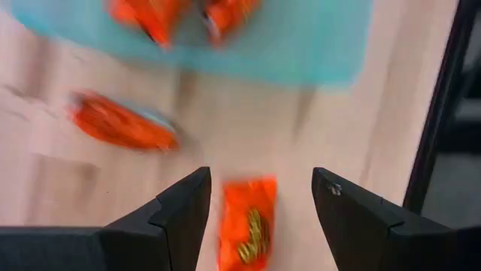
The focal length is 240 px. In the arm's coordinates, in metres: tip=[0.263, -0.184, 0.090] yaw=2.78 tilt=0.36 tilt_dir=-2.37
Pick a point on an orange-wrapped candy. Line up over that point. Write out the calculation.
Orange-wrapped candy: at (246, 228)
Going straight down, the gripper lands at: (236, 157)
Offset right in the picture ≈ 0.005 m
Offset up in the picture ≈ -0.053 m
Picture right, in the arm's axes = (cos(yaw), sin(yaw)) = (cos(2.78), sin(2.78)) = (-0.935, 0.354)
Picture up, in the arm's axes = (-sin(yaw), cos(yaw)) = (-0.354, -0.935)
Move = offset right × picture right + offset up × picture up = 0.005 × (-0.935, 0.354) + (-0.053) × (-0.354, -0.935) = (0.014, 0.051) m
New position = tip + move = (0.263, -0.184) + (0.014, 0.051) = (0.277, -0.133) m
Length of the move = √(0.014² + 0.051²) = 0.053 m
Lined up already (within 0.02 m)? 0.053 ≥ 0.02, so no
